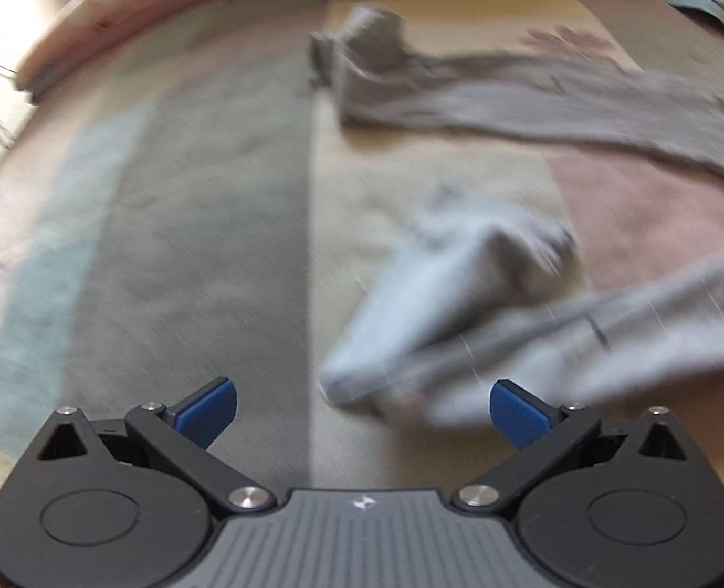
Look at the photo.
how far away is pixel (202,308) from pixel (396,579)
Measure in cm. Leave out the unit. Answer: 24
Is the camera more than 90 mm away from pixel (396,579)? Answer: no
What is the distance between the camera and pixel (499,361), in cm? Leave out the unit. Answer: 19
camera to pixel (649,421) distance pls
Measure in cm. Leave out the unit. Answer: 8
